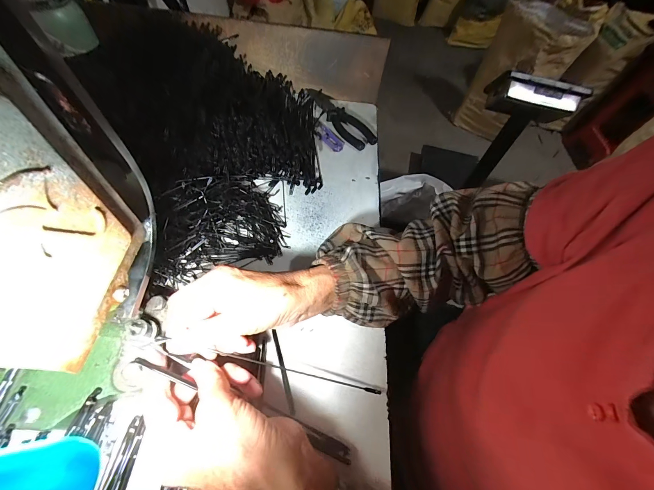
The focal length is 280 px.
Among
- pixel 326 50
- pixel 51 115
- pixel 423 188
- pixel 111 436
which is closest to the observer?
pixel 51 115

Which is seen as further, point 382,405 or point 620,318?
point 382,405

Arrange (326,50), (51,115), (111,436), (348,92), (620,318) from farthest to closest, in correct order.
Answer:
1. (348,92)
2. (326,50)
3. (111,436)
4. (620,318)
5. (51,115)

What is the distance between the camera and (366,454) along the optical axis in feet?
0.815

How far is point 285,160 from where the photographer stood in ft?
1.298

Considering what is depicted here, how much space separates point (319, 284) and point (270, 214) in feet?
0.547

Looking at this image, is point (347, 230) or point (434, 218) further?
point (347, 230)

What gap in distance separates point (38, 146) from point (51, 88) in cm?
6.5

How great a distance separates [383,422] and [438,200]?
0.233 meters

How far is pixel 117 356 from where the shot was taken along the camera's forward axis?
0.841 feet

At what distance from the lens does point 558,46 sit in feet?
4.425

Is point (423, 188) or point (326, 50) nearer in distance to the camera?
point (326, 50)

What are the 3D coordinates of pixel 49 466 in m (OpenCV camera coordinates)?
(-0.072, 0.058, 0.073)

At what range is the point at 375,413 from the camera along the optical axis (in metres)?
0.269

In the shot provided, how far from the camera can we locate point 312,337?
303 millimetres

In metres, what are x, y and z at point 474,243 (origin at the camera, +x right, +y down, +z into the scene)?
(0.140, -0.001, 0.267)

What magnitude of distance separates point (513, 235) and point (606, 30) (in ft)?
8.615

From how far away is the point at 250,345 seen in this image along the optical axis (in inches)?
9.78

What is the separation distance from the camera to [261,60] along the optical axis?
0.511 m

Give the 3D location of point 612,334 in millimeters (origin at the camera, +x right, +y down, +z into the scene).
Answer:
(176, 55, 173)

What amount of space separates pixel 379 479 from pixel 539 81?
1.036m

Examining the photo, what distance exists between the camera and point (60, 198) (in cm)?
12.0

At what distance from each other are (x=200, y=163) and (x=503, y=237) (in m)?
0.354
